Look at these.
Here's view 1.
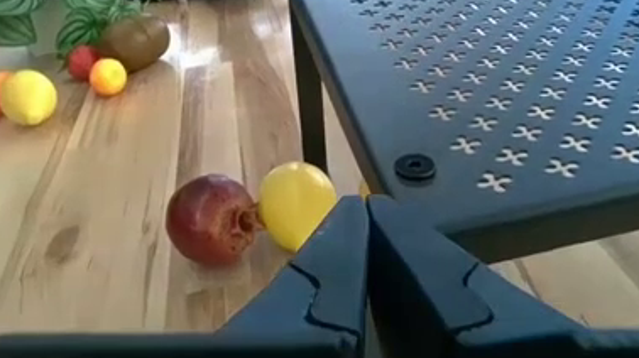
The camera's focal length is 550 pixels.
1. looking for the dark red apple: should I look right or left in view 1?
Left.
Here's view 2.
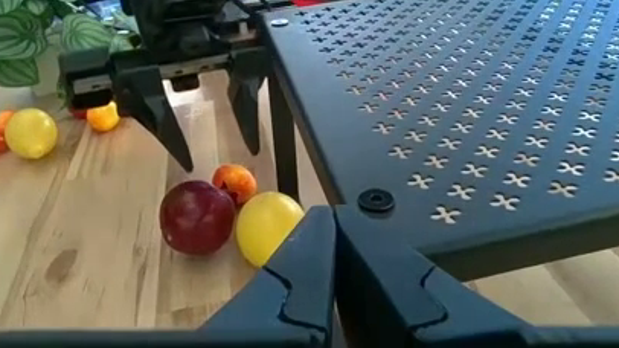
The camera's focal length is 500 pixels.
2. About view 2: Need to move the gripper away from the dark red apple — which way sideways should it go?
Right.
